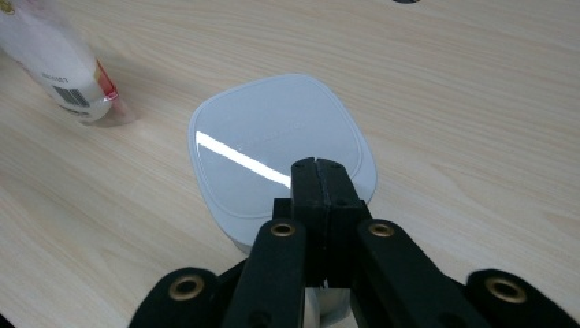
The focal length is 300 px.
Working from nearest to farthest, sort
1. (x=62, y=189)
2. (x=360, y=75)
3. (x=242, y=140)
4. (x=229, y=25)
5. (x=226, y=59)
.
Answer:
(x=242, y=140) < (x=62, y=189) < (x=360, y=75) < (x=226, y=59) < (x=229, y=25)

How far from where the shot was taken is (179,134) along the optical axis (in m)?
0.287

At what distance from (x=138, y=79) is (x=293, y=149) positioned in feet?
0.898

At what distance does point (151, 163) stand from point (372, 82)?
23.5 centimetres

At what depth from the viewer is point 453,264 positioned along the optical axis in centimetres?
21.2

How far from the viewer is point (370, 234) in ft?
0.229

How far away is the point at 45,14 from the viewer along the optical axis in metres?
0.204

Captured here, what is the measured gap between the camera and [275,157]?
0.449ft

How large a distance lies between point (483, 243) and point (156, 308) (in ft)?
0.784

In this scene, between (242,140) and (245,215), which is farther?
(242,140)

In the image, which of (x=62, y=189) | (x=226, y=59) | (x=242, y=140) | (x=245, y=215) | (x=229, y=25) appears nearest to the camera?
(x=245, y=215)

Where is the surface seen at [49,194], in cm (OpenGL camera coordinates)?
(-20.9, -2.7, -25.7)

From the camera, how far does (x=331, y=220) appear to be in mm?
77

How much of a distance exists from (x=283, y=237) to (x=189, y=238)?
0.602ft

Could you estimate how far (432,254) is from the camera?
0.216 metres

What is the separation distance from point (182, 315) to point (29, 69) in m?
0.290

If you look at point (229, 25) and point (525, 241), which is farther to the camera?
point (229, 25)

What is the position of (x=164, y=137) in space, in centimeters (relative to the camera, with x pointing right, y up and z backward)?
(-12.0, 2.5, -28.6)

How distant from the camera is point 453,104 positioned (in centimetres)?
29.3

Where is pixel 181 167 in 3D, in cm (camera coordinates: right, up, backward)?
(-9.7, -0.3, -26.7)

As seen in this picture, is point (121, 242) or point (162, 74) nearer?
point (121, 242)

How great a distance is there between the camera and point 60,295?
21.2cm

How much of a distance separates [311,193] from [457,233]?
7.49 inches
